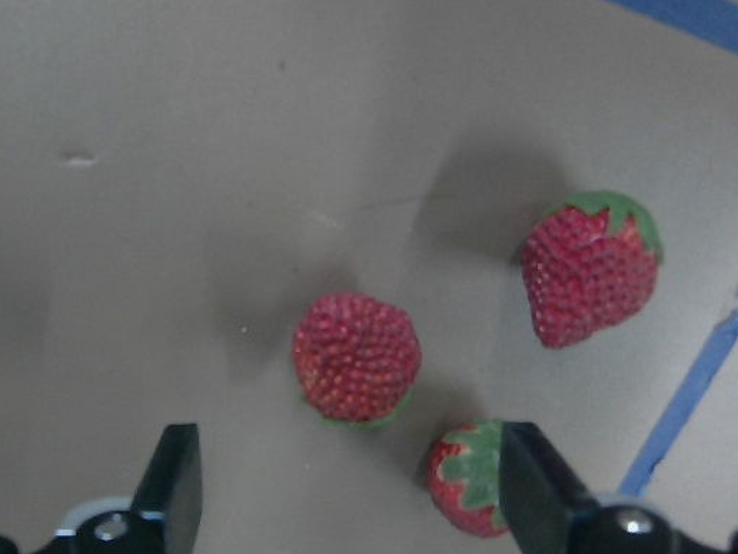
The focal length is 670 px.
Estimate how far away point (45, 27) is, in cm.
14.0
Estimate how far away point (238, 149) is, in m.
0.156
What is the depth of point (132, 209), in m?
0.158
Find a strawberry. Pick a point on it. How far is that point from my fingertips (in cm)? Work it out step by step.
Where the fingertips would meet: pixel (350, 455), depth ≈ 15.9 cm
Strawberry: pixel (594, 252), depth ≈ 15.1 cm
Ahead = object depth − fingertip depth = 15.1 − 15.9 = -0.8 cm
Right of the fingertips ≈ 5.5 cm
Down from the fingertips ≈ -4.8 cm
Total distance = √(ahead² + right² + down²) = √((-0.8)² + 5.5² + (-4.8)²) = 7.3 cm
